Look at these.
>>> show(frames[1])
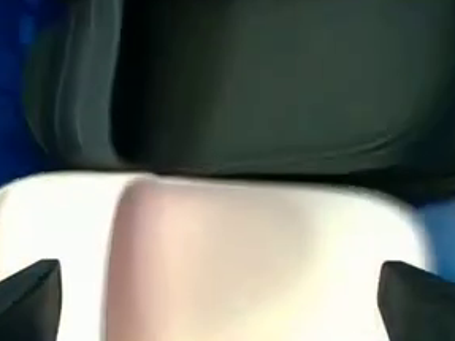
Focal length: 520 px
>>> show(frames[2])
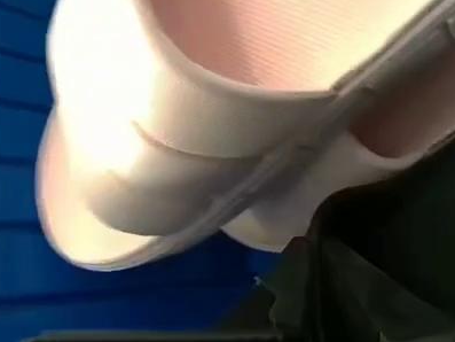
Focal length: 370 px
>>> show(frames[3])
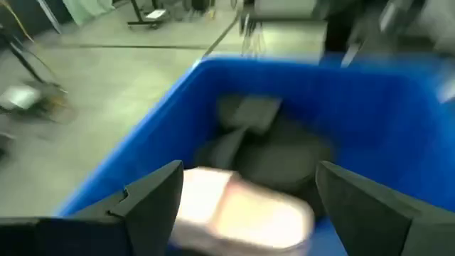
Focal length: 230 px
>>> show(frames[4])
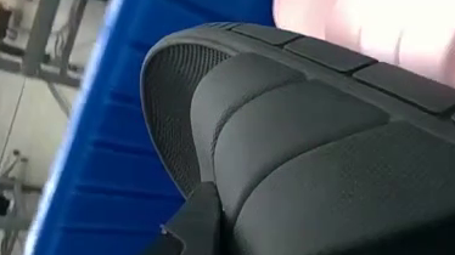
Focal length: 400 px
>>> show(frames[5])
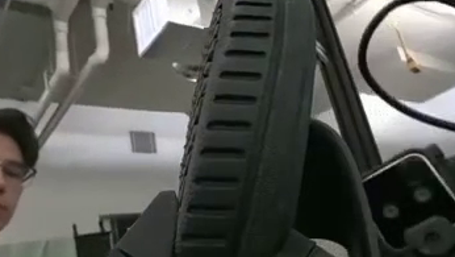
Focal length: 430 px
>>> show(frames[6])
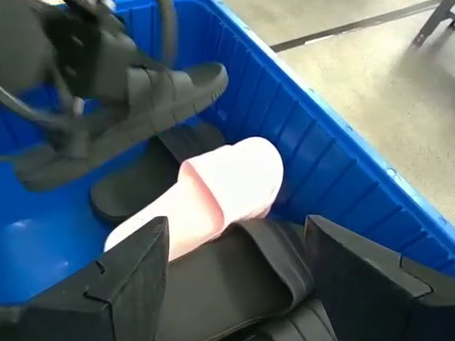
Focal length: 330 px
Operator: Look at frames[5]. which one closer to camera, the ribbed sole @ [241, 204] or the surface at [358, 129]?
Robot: The ribbed sole @ [241, 204]
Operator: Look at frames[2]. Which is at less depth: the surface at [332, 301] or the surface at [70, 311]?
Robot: The surface at [332, 301]
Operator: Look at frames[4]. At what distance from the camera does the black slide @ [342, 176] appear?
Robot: 7.9 centimeters
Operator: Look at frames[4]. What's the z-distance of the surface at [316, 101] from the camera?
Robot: 10.1 centimeters
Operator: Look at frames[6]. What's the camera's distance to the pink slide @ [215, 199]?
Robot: 37.9 centimeters
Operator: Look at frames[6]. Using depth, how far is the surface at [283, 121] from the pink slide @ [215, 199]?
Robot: 13.8 centimeters
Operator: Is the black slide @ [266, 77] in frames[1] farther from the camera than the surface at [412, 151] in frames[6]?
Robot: No
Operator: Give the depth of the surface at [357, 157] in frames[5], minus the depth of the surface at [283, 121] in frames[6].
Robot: 18.9 centimeters
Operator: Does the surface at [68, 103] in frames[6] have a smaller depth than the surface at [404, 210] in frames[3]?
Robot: No
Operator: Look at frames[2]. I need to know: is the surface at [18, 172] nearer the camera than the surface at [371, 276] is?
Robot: No
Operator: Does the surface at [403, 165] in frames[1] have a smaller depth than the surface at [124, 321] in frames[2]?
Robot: No
